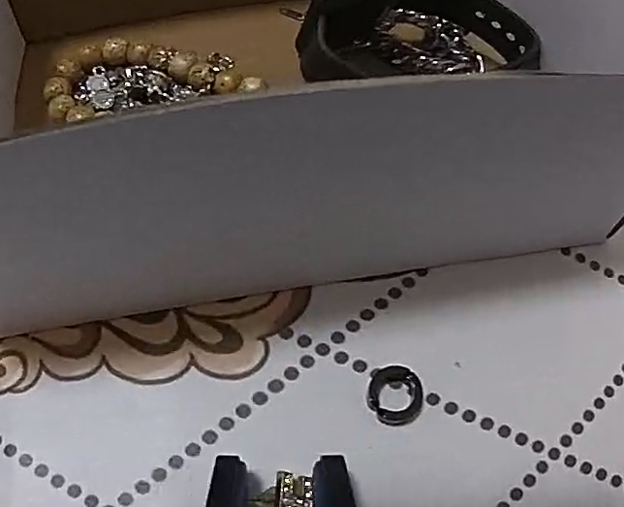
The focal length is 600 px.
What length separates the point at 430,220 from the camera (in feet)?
0.44

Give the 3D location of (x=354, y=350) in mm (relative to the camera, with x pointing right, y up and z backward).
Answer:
(10, -24, -144)

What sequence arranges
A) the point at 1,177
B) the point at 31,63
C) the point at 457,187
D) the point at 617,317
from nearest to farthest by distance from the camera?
the point at 1,177, the point at 457,187, the point at 617,317, the point at 31,63

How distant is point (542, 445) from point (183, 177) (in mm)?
105

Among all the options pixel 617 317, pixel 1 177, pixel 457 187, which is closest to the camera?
pixel 1 177

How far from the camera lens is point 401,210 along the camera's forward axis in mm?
127

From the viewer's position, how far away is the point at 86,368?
137 millimetres

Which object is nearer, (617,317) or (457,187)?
(457,187)

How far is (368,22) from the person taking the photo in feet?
0.56

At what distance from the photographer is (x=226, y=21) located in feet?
0.65

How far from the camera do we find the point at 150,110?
86 mm

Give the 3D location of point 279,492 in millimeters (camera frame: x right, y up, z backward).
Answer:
(-7, -53, -125)

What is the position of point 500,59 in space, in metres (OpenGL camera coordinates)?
(0.066, 0.069, -0.195)

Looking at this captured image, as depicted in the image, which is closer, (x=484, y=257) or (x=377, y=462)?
(x=377, y=462)

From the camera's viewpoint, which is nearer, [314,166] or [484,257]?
[314,166]

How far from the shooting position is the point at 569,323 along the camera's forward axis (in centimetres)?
15.1

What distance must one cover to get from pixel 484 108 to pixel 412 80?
0.02 m

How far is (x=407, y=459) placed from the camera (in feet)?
0.43

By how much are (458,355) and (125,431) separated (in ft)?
0.27

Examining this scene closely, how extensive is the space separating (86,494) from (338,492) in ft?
0.20

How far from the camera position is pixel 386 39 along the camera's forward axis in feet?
0.63

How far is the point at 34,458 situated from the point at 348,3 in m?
0.14

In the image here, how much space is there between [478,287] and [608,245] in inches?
1.89
